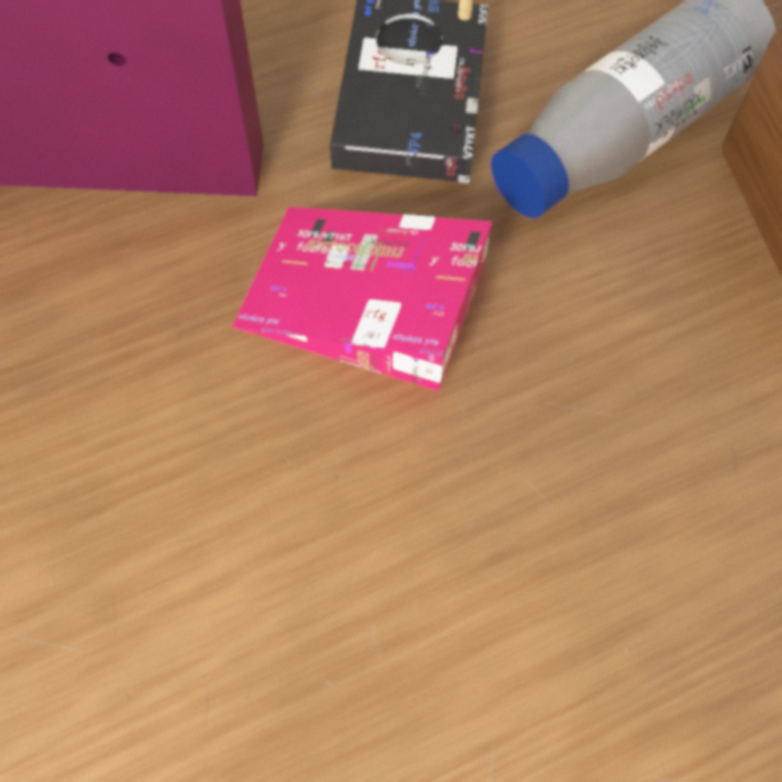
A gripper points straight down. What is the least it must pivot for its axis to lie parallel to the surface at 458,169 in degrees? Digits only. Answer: 0
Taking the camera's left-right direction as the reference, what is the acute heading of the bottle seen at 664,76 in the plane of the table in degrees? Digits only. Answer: 40
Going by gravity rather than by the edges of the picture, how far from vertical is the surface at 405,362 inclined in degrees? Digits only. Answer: 0
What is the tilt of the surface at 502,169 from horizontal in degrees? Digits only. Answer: 90
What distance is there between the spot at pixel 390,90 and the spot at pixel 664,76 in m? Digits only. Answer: 0.110
